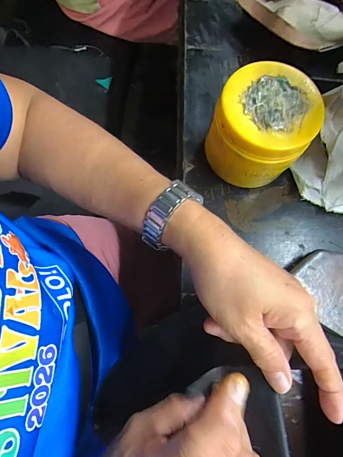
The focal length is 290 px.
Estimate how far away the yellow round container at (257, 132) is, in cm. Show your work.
Edges: (264, 60), (264, 185)
True size ≈ 12.6 cm
Apparent size = 185 − 60 = 125 px
Distance = focal length × true size ÷ apparent size = 290 × 12.6 ÷ 125 = 29.2 cm
